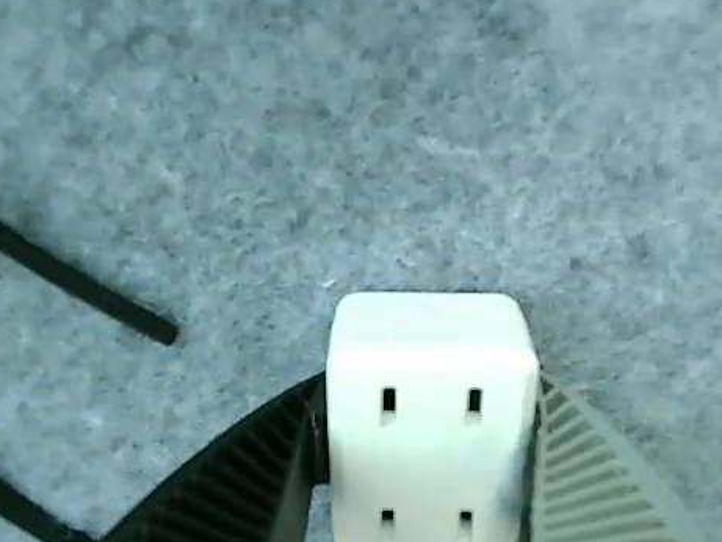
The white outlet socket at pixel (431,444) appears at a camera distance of 11 centimeters.
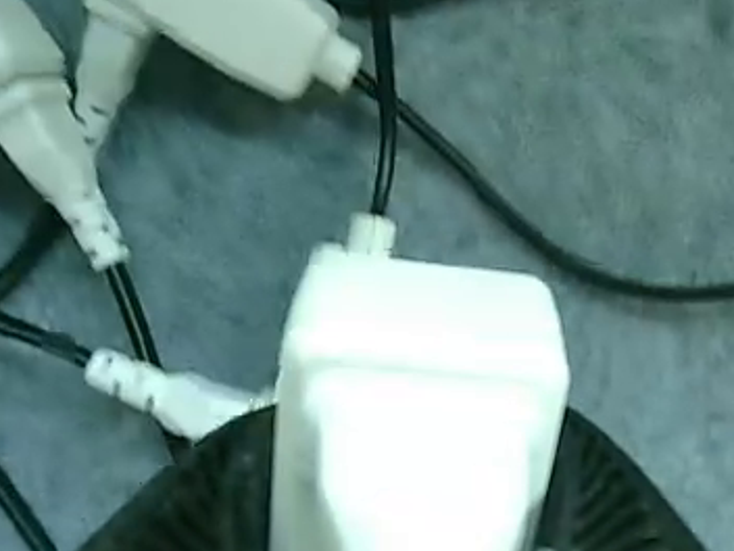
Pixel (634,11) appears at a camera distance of 21 centimeters.
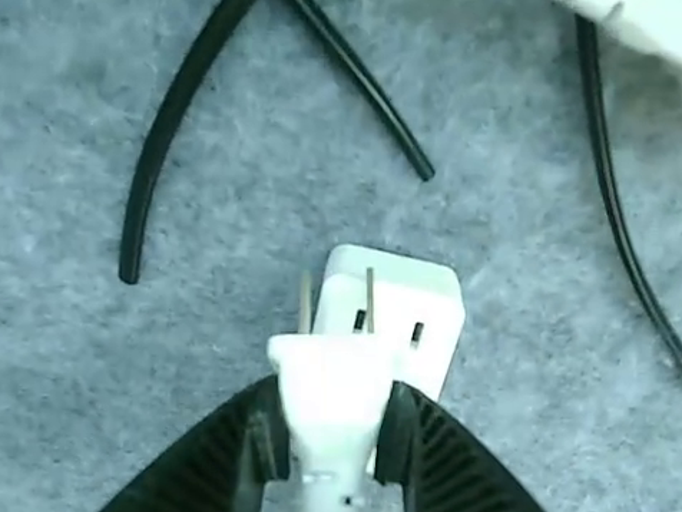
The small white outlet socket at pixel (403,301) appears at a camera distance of 13 centimeters.
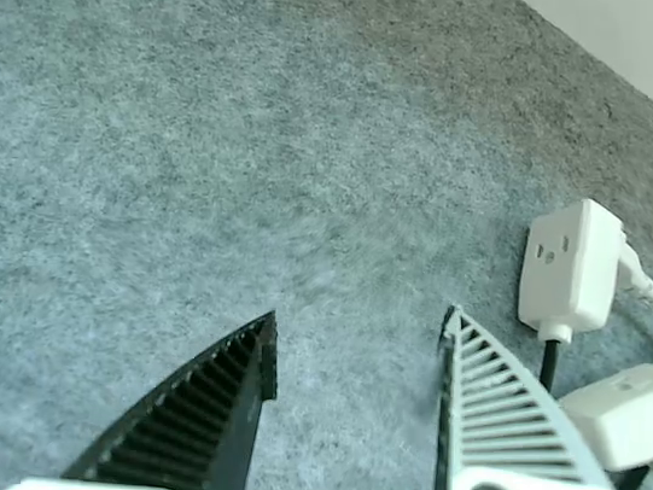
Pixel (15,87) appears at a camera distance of 19 centimeters.
